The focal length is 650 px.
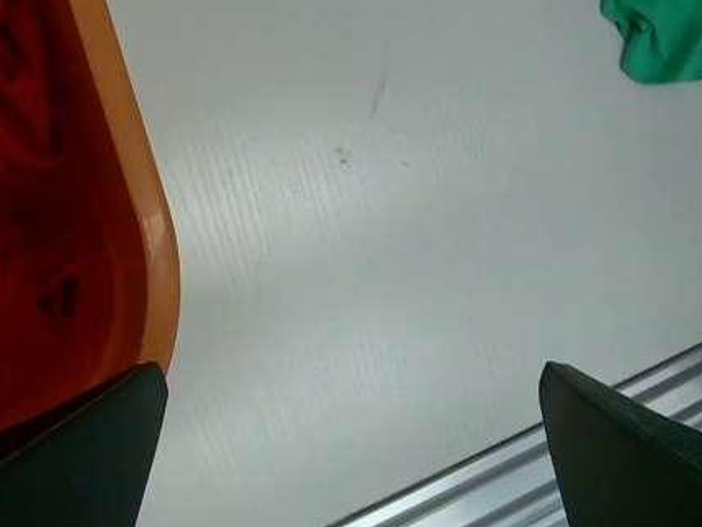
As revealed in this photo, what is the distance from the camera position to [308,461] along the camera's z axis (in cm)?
36.6

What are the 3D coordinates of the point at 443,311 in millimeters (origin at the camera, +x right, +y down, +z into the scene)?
(56, 30, 394)

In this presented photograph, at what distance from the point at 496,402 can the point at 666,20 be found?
0.909 feet

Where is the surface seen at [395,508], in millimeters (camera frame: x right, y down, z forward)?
(27, 150, 388)

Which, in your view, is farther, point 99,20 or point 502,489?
point 502,489

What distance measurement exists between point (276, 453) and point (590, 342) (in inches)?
8.99

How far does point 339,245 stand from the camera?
1.200 ft

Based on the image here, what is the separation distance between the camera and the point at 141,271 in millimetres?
174

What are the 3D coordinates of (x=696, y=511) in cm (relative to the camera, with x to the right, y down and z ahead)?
(4.4, 3.1, 7.9)

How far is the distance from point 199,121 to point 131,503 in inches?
9.46

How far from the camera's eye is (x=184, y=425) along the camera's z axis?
0.34m

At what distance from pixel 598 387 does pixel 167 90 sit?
26.9 cm

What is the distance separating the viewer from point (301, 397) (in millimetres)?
363

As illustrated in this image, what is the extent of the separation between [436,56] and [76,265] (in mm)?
235

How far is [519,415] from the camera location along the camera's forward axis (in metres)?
0.42

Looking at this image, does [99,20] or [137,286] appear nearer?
[99,20]

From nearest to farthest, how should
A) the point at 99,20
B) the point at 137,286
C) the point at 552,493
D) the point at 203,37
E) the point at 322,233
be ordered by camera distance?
the point at 99,20 → the point at 137,286 → the point at 203,37 → the point at 322,233 → the point at 552,493

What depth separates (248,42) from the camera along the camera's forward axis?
340mm

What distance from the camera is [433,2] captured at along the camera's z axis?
379mm

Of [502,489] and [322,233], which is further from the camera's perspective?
[502,489]

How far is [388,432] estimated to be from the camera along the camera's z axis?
38.5 centimetres

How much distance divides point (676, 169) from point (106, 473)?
18.00 inches

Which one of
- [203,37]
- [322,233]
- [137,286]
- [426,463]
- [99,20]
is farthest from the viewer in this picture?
[426,463]
